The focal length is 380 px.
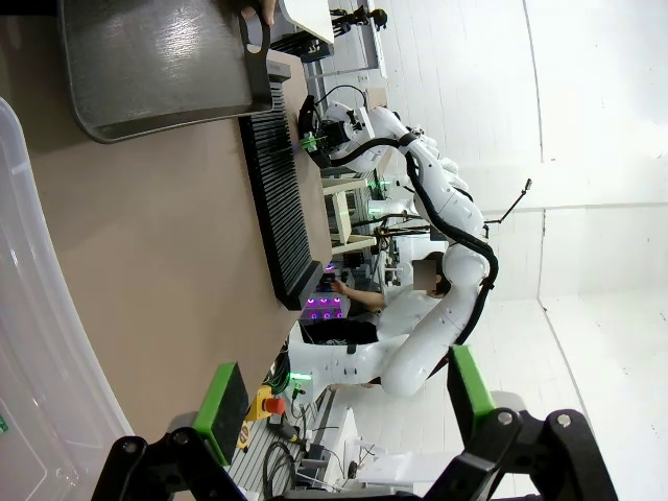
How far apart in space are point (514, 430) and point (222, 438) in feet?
0.287

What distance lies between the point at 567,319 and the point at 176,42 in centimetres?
489.4

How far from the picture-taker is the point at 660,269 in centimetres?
396.4

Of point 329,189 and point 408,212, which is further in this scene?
point 408,212

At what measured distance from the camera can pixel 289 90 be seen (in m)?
0.843

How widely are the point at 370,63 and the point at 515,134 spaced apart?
1.868 metres

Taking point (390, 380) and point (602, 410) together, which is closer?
point (390, 380)

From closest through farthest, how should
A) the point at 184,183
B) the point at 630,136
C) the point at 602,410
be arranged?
the point at 184,183 → the point at 602,410 → the point at 630,136

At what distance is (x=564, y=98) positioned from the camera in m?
3.531

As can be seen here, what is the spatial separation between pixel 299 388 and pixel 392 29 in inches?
157.46

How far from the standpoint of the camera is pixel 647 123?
3306 millimetres

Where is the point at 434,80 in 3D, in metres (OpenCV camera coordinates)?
(1.123, -1.956, 3.825)

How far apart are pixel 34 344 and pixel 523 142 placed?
4590 mm

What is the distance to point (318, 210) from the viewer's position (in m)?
1.024

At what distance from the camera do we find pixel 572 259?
4.269 meters

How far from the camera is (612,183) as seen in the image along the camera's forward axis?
12.301 ft

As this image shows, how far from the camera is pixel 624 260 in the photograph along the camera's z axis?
4.072 meters

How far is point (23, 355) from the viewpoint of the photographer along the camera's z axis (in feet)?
0.724

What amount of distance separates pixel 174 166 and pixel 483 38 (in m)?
4.248

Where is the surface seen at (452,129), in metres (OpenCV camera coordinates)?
(1.346, -1.435, 4.012)

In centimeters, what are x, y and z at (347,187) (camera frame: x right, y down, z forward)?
(7.4, -39.4, 214.6)

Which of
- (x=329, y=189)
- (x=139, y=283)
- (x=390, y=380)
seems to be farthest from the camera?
(x=329, y=189)

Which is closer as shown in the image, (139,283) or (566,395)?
(139,283)
